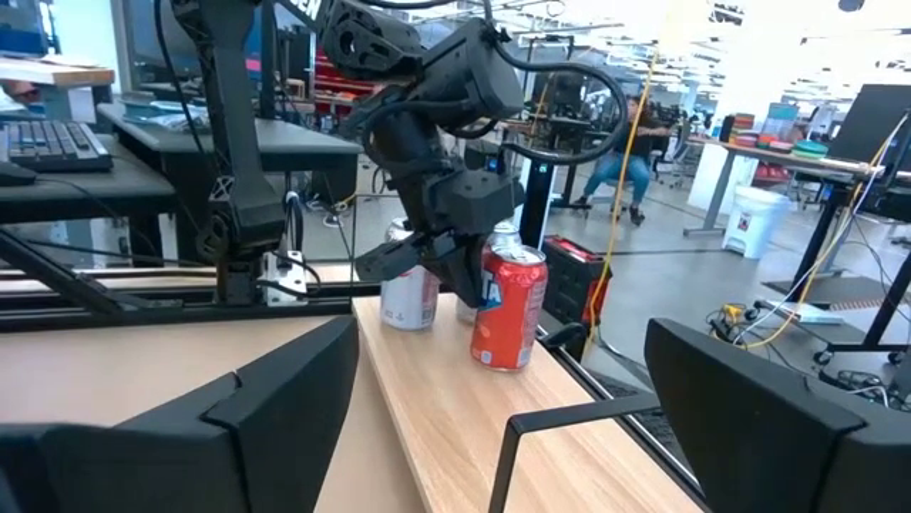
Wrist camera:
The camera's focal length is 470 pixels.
Query: does the gripper need to shift left to line up with the can at pixel x=514, y=275
A) Yes
B) No
Result: B) No
Query: Estimate how much forward motion is left before the fingertips draw level with the can at pixel x=514, y=275.
A) 24.2 inches
B) 6.7 inches
C) 12.8 inches
D) 3.6 inches
Result: C) 12.8 inches
